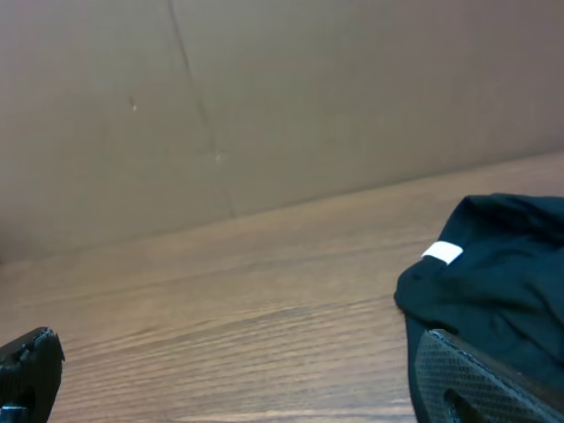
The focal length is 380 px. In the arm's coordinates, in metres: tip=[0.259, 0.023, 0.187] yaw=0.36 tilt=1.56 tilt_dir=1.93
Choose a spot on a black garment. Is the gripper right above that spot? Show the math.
Black garment: at (522, 295)
Spot straight below the gripper: below the picture
Offset right in the picture ~ 0.181 m
Offset up in the picture ~ 0.169 m
Picture right, in the arm's axes = (cos(yaw), sin(yaw)) = (cos(0.36), sin(0.36)) = (0.936, 0.352)
Picture up, in the arm's axes = (-sin(yaw), cos(yaw)) = (-0.352, 0.936)
Move = offset right * picture right + offset up * picture up = 0.181 * (0.936, 0.352) + 0.169 * (-0.352, 0.936) = (0.110, 0.222) m
Goal = tip + move = (0.259, 0.023) + (0.110, 0.222) = (0.369, 0.245) m
Distance to move = sqrt(0.110**2 + 0.222**2) = 0.248 m
Lined up (within 0.02 m)? 0.248 >= 0.02, so no
